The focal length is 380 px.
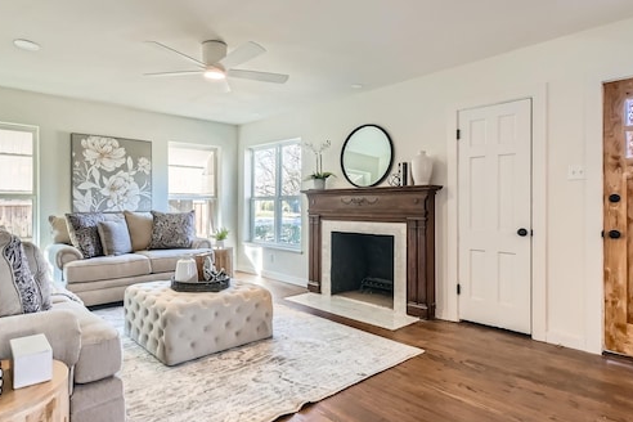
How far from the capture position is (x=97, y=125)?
507cm

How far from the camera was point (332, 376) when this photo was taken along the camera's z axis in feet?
8.45

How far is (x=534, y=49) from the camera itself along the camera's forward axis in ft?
11.4

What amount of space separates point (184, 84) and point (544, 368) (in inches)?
169

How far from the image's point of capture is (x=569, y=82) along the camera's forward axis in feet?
10.8

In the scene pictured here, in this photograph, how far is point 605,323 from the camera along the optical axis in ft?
10.2

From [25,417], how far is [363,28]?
3.10 meters

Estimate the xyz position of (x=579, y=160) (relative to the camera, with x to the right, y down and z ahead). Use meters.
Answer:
(2.10, -0.41, 3.24)

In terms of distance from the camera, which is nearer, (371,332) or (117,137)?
(371,332)

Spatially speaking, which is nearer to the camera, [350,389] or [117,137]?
[350,389]

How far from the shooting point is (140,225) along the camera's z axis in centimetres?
492

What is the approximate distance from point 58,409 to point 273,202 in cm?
498

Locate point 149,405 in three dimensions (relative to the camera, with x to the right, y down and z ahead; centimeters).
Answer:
(-95, 111, 210)

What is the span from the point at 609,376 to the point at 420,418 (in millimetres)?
1533

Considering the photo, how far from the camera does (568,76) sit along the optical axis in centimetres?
329

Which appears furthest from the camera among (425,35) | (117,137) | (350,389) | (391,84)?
(117,137)

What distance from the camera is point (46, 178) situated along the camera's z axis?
4.67 m

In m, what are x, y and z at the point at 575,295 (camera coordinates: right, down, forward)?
(2.09, 0.68, 3.26)

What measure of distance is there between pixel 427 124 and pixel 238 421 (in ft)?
11.1

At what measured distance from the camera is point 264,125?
617cm

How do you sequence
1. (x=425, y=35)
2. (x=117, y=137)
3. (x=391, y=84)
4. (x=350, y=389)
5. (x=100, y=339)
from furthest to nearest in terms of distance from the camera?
1. (x=117, y=137)
2. (x=391, y=84)
3. (x=425, y=35)
4. (x=350, y=389)
5. (x=100, y=339)

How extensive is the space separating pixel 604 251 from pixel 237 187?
5.13 metres

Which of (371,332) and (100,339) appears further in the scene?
(371,332)
